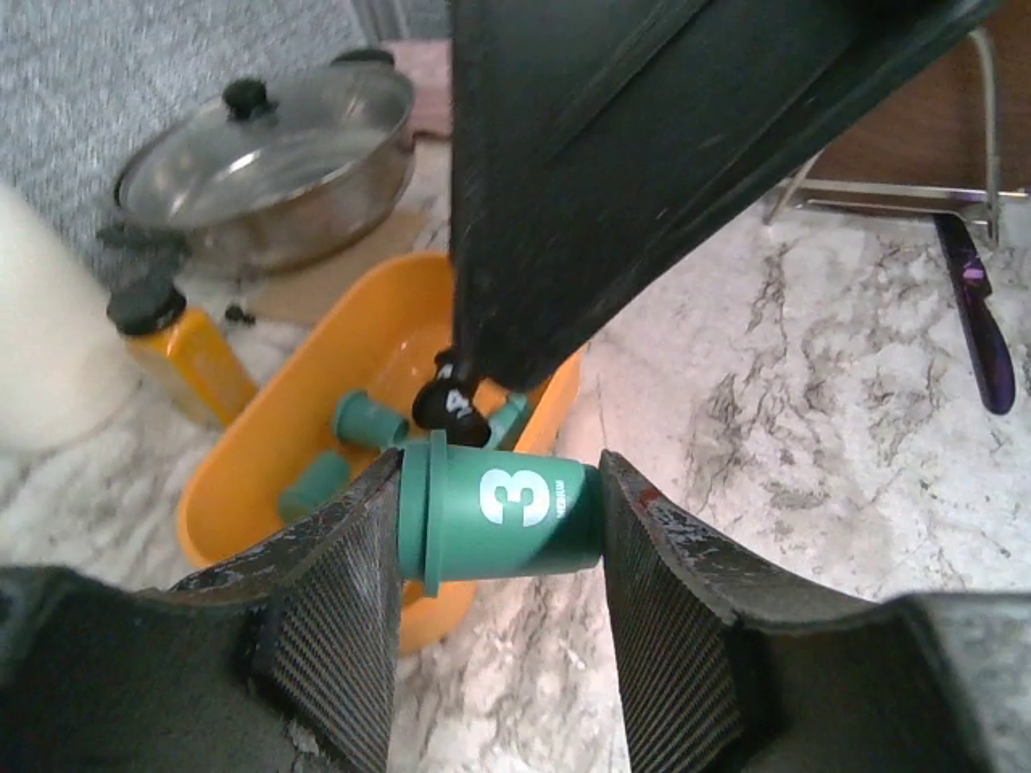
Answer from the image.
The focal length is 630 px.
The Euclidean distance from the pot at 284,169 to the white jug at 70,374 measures 11.5 inches.
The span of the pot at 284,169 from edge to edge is 6.2 inches.
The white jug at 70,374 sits 16.8 inches from the camera.
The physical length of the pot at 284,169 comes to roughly 9.6 inches.
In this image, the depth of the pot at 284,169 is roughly 24.4 inches.
